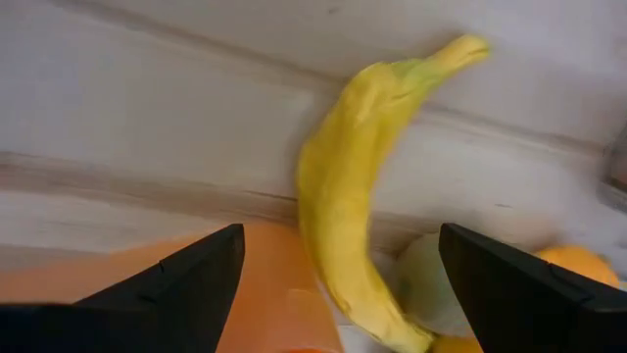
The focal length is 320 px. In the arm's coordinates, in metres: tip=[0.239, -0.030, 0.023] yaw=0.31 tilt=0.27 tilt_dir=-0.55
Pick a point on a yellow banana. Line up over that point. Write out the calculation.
Yellow banana: at (347, 148)
Where the gripper would land: (343, 228)
Error right in the picture ≈ 0.002 m
Error up in the picture ≈ 0.027 m
Picture right, in the arm's axes = (cos(yaw), sin(yaw)) = (cos(0.31), sin(0.31)) = (0.952, 0.305)
Picture up, in the arm's axes = (-sin(yaw), cos(yaw)) = (-0.305, 0.952)
Move = error right · picture right + error up · picture up = 0.002 · (0.952, 0.305) + 0.027 · (-0.305, 0.952) = (-0.006, 0.026) m
Target = tip + move = (0.239, -0.030) + (-0.006, 0.026) = (0.233, -0.004) m
Distance to move = √((-0.006)² + 0.026²) = 0.027 m
Lined up already (within 0.02 m)? 0.027 ≥ 0.02, so no
